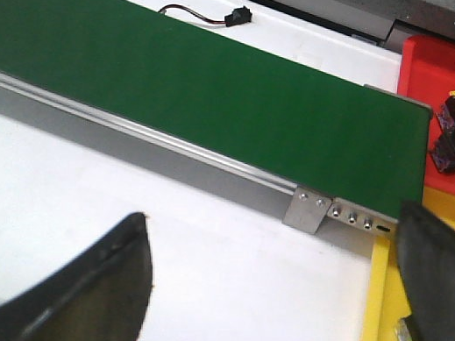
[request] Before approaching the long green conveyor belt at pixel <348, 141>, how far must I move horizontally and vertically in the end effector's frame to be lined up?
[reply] right by 75 millimeters; down by 92 millimeters
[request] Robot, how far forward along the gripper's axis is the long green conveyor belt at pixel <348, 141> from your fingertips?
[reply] 285 millimeters
